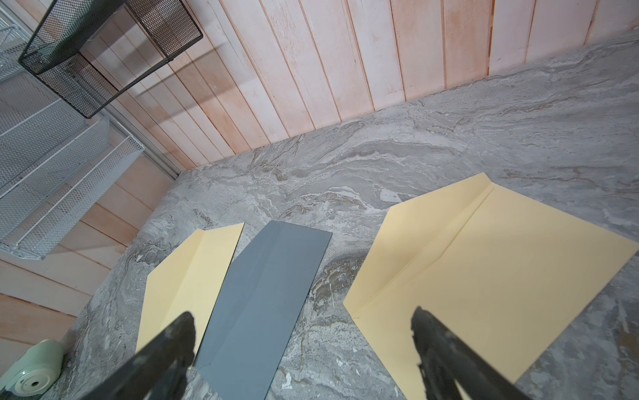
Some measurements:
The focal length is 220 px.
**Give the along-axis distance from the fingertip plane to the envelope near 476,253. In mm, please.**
123 millimeters.

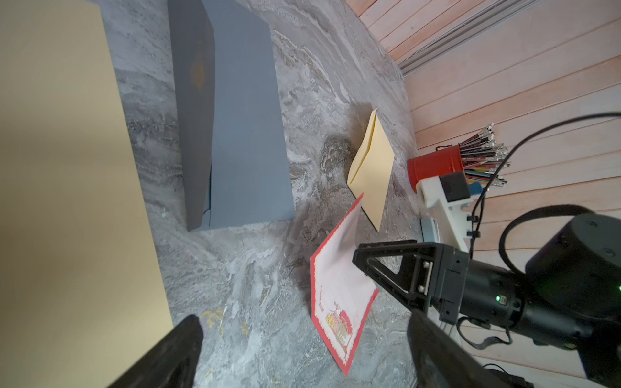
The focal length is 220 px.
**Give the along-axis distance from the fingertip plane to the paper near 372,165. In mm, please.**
326 millimeters.

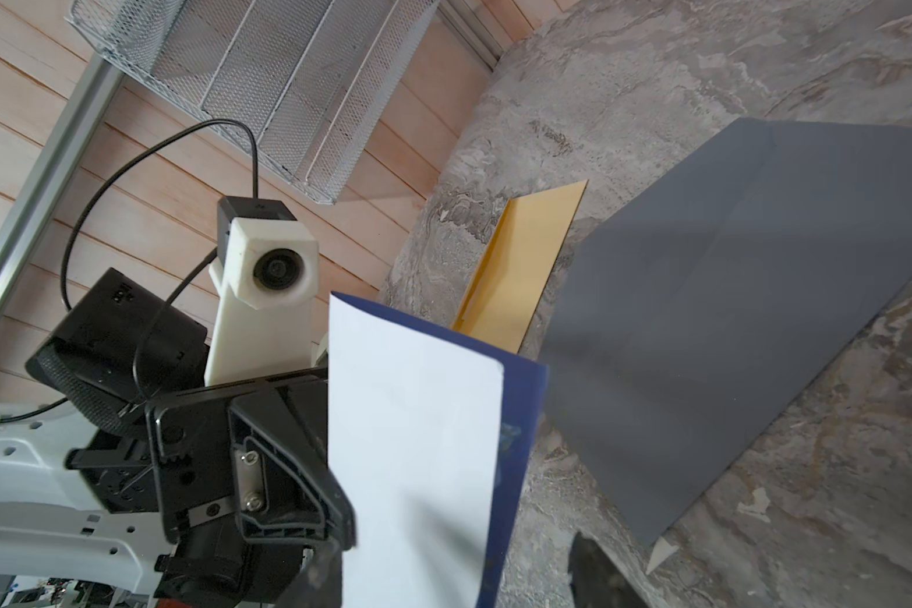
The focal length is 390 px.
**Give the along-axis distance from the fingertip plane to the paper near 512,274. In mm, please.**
311 millimeters.

